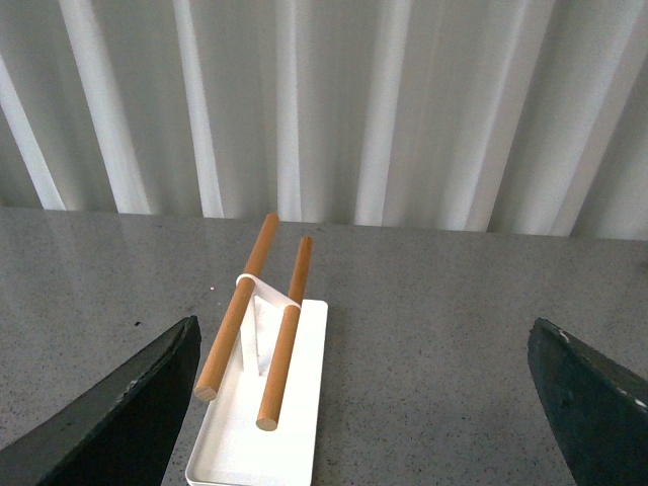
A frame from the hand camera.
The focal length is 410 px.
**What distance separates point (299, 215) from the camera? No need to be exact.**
Roughly 726 mm

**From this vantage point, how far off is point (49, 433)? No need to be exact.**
Roughly 62 mm

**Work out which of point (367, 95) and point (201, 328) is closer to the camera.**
Point (201, 328)

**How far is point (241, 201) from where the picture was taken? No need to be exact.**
Roughly 729 mm

